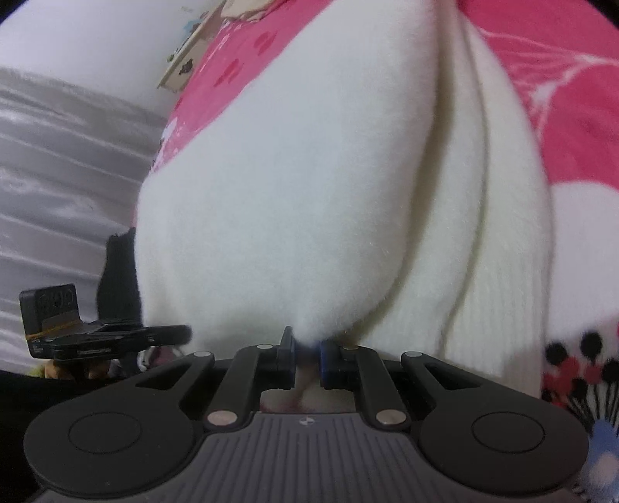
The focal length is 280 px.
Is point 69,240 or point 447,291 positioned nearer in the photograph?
point 447,291

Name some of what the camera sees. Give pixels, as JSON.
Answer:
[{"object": "white sweater", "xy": [310, 174]}]

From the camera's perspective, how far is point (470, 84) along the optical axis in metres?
0.111

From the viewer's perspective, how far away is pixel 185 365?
0.245 feet

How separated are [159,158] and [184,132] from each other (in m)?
0.158

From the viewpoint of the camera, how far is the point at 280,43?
324 millimetres

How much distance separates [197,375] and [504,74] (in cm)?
18.9

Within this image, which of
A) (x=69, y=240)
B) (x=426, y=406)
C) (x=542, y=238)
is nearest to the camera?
(x=426, y=406)

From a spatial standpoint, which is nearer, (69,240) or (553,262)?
(553,262)

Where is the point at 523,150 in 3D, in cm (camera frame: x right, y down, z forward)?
(9.5, -4.9, 9.4)

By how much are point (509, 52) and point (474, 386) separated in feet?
0.573

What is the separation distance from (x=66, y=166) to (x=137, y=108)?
53.0 centimetres

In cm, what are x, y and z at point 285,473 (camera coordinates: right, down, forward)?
(-0.4, 3.6, 3.9)

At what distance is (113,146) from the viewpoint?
1167 mm

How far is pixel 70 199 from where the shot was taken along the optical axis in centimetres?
104.2

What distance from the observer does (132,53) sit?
3.696 ft

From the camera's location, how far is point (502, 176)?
9.8 cm

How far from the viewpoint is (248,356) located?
8.3cm
